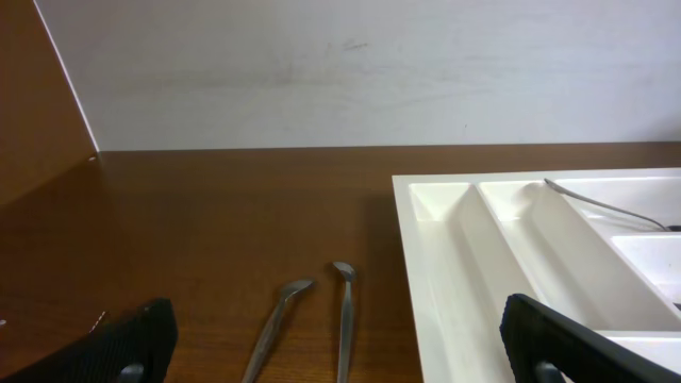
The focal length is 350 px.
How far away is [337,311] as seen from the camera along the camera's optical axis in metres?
0.31

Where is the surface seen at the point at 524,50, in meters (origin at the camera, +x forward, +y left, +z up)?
(0.532, -0.283, 0.221)

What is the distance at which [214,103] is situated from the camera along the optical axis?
61.7 cm

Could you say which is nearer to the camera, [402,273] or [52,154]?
[402,273]

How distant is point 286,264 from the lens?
36.8cm

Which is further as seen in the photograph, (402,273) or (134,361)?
(402,273)

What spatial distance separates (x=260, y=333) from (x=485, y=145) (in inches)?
19.41

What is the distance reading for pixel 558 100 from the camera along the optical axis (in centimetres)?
56.3

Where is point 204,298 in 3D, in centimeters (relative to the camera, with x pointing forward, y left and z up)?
(33.2, 13.2, -10.2)

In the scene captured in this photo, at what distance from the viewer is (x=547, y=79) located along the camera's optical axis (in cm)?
54.9

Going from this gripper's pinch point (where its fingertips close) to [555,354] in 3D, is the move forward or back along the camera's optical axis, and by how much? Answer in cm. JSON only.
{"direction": "back", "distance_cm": 2.2}

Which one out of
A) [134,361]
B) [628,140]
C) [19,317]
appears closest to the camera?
[134,361]

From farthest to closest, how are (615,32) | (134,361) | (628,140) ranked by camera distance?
(628,140) > (615,32) > (134,361)

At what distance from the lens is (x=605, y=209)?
0.39 meters

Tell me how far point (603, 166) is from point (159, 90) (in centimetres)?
74.3

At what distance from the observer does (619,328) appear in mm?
269

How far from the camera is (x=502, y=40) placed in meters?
0.53

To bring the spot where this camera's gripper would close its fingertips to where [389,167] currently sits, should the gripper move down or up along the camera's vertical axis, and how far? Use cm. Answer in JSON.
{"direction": "up", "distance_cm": 7.4}

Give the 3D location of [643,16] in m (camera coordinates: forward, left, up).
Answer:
(0.497, -0.437, 0.255)

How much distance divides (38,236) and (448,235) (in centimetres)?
51.2

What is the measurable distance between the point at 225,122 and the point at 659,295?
62.2 cm

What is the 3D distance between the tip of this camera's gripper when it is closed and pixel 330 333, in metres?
0.21

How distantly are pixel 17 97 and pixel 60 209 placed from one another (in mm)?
199

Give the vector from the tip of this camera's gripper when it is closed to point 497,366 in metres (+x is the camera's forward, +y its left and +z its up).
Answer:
(0.159, -0.116, -0.095)

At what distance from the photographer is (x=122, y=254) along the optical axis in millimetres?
399

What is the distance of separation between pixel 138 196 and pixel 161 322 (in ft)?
1.64
